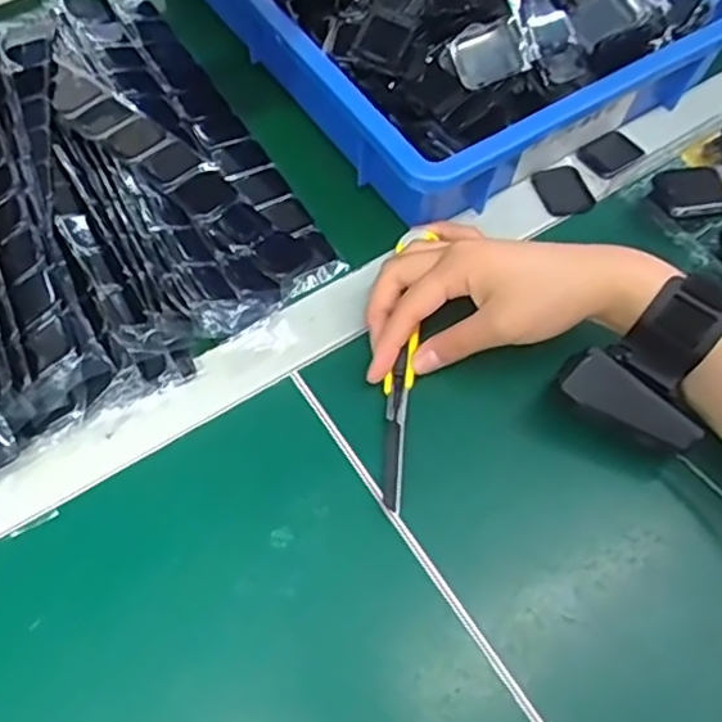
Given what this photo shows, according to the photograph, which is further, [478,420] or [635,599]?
[478,420]

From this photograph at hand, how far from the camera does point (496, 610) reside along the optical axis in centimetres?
38.1

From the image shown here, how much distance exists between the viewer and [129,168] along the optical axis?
47.8 cm

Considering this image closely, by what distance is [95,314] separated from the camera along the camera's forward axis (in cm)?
42.4

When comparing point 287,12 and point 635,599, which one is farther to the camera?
point 287,12

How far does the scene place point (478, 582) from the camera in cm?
38.8

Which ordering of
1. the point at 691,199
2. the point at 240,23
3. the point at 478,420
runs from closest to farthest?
the point at 478,420 → the point at 691,199 → the point at 240,23

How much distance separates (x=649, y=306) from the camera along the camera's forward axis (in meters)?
0.39

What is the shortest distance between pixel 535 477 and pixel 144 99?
38.6 centimetres

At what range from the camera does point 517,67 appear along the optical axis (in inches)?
18.34

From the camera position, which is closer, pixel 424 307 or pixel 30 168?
pixel 424 307

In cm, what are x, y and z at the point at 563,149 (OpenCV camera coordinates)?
(13.9, -14.8, 52.4)

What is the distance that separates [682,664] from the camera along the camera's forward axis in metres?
0.38

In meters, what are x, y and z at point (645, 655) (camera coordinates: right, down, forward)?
(0.135, 0.141, 0.377)

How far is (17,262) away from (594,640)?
1.236 ft

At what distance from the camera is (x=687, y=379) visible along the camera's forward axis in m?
0.39

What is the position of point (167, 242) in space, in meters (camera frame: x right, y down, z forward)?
(-0.123, -0.075, 0.451)

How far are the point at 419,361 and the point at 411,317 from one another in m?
0.03

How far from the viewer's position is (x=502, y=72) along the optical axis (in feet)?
1.53

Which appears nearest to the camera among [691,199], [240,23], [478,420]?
[478,420]

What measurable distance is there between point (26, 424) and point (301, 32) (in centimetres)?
30.6

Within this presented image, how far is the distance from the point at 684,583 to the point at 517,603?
0.277 ft

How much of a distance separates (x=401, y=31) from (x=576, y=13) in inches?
4.48
